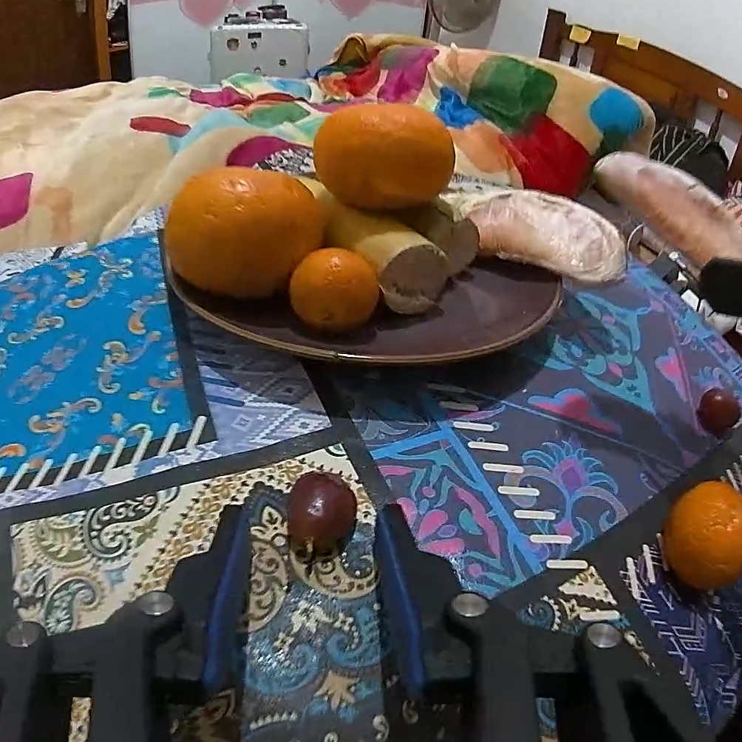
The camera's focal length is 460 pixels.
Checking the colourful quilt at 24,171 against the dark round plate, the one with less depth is the dark round plate.
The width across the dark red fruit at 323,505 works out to 1.9 centimetres.
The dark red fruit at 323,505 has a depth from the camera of 12.0 centimetres.
